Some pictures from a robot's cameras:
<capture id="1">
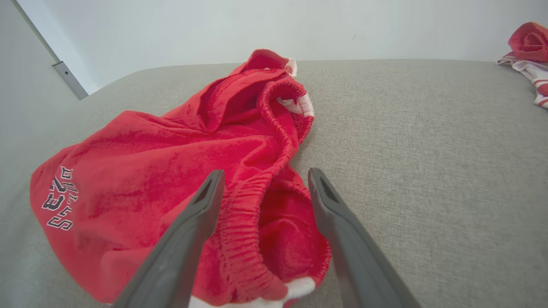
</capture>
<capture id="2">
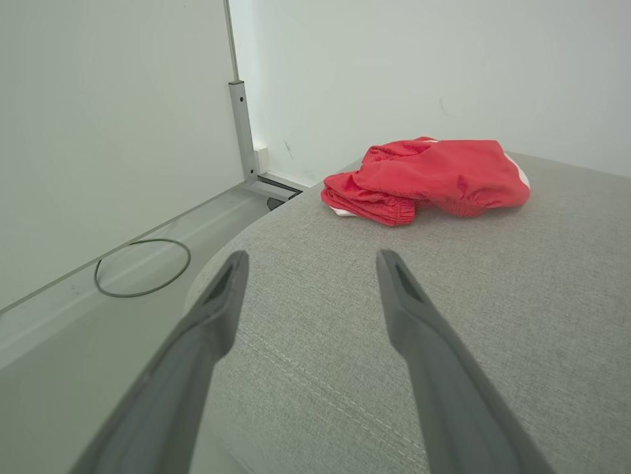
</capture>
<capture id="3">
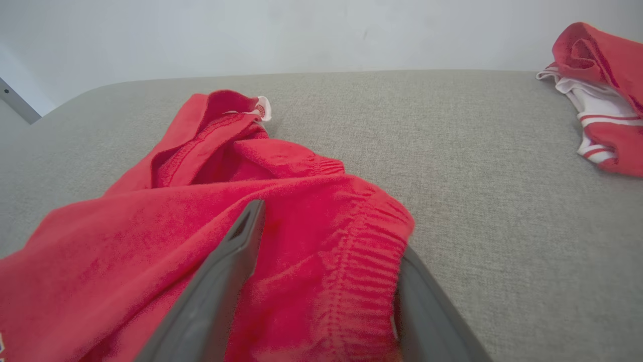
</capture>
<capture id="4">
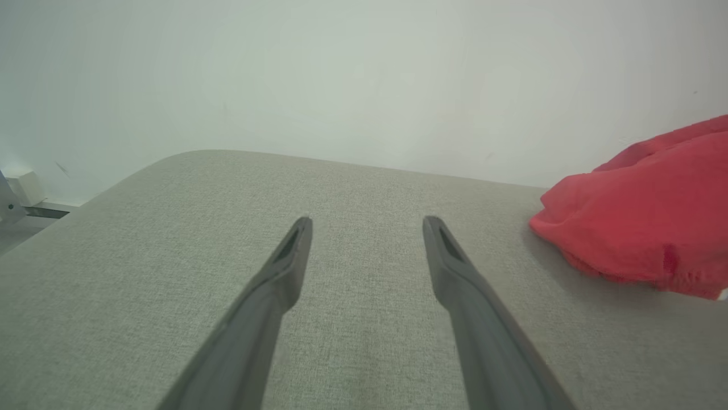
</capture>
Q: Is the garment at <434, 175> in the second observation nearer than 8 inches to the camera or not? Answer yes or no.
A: no
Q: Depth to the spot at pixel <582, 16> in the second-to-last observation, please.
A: 12.3 inches
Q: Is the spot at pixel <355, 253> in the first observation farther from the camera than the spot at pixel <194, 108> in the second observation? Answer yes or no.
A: no
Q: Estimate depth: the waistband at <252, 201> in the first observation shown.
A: 4.4 inches
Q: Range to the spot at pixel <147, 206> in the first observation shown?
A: 6.3 inches
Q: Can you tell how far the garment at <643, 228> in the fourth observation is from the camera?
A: 8.5 inches
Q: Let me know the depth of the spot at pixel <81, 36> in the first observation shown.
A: 29.7 inches
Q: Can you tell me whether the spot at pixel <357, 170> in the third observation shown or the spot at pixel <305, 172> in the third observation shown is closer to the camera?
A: the spot at pixel <305, 172> in the third observation shown
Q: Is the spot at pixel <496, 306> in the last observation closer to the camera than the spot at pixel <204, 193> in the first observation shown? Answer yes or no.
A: yes
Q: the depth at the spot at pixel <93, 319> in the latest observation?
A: 7.2 inches
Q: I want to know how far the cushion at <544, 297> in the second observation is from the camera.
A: 9.3 inches
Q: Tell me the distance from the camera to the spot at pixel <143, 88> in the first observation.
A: 15.3 inches
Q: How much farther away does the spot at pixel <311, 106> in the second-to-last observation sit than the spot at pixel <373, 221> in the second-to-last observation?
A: 6.4 inches
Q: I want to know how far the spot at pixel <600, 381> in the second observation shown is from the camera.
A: 7.4 inches
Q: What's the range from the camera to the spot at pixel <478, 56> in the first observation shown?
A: 15.6 inches
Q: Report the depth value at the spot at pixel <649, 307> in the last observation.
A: 9.5 inches
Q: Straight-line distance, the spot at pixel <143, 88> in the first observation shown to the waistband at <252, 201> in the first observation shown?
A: 16.0 inches
